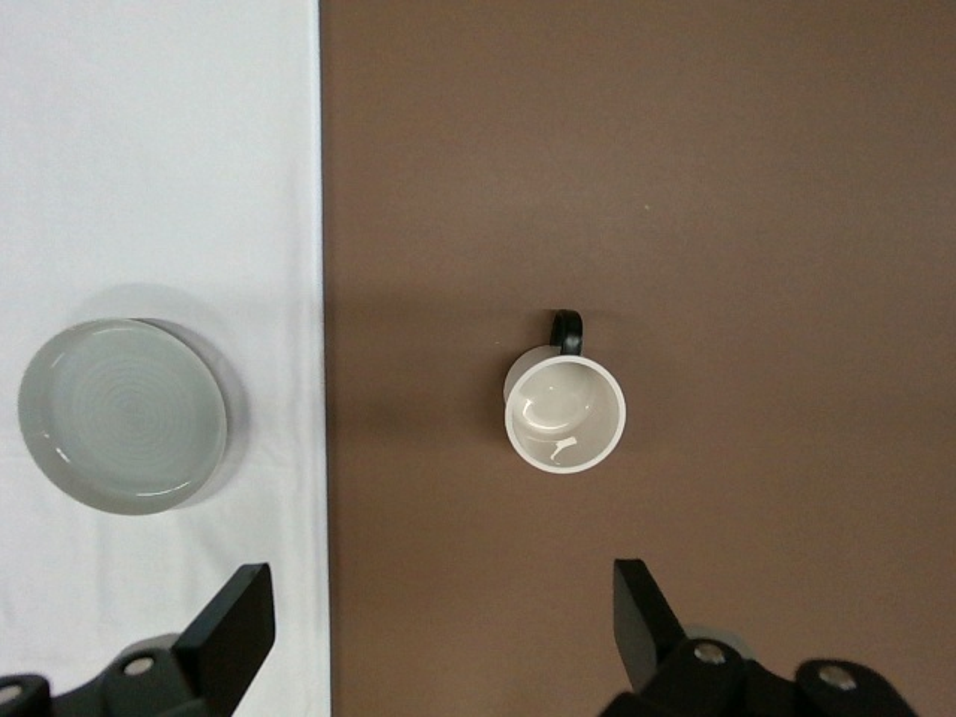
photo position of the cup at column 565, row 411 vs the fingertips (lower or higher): higher
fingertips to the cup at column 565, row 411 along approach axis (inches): 14.6
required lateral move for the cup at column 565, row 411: right
